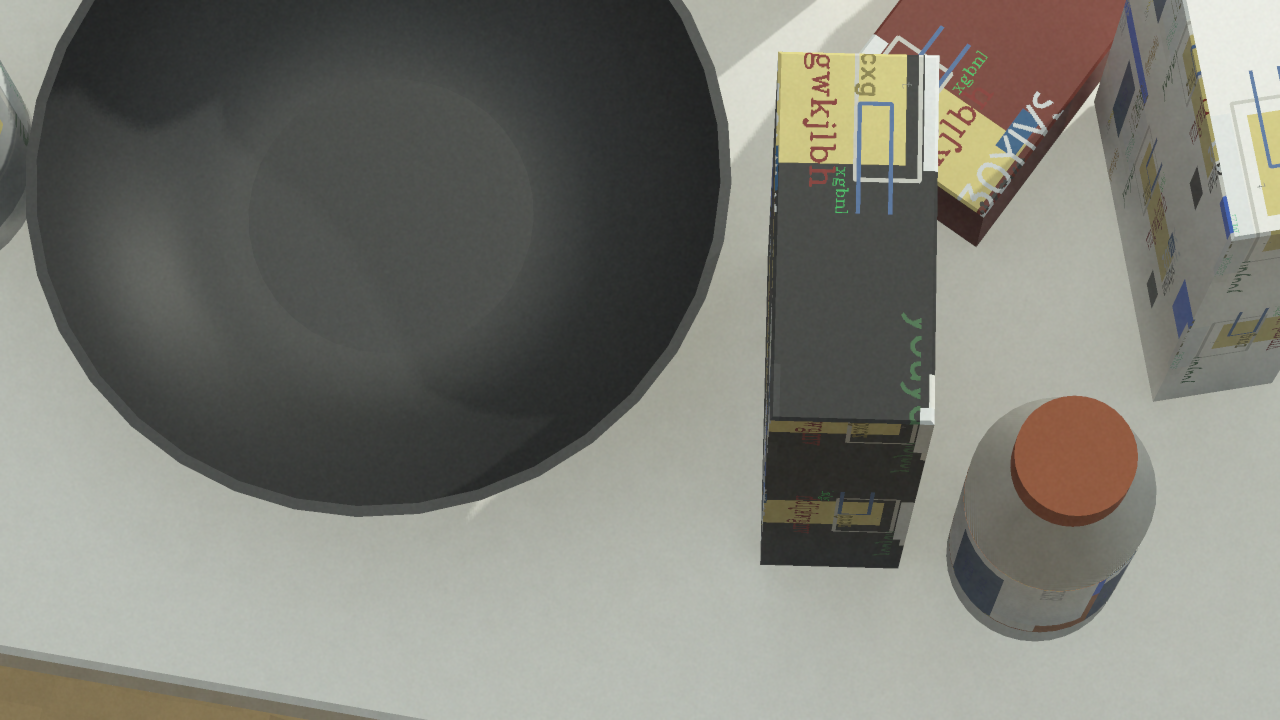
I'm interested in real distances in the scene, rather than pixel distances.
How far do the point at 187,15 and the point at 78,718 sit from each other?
701mm

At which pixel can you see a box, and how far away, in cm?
(849, 306), 86.0 cm

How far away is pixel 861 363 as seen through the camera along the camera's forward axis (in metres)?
0.856

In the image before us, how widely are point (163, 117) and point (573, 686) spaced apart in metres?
0.197

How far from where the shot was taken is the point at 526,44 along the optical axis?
105.1 cm

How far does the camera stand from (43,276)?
999 mm

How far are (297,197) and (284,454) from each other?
0.268 feet

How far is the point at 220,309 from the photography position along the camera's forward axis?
3.404 feet

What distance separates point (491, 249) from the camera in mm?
1043

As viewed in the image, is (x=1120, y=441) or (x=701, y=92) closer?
(x=1120, y=441)

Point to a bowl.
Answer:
(376, 232)

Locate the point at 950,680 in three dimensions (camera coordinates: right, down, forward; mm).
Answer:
(85, 88, 1015)

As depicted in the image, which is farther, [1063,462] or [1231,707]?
[1231,707]

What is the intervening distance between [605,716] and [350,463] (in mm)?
98

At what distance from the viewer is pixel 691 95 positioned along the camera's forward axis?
1.018 metres

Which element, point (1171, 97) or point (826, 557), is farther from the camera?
point (826, 557)

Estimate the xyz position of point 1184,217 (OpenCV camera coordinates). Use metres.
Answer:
(0.137, -0.036, 0.934)

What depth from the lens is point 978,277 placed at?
1042 millimetres

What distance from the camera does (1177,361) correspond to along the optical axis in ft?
3.242
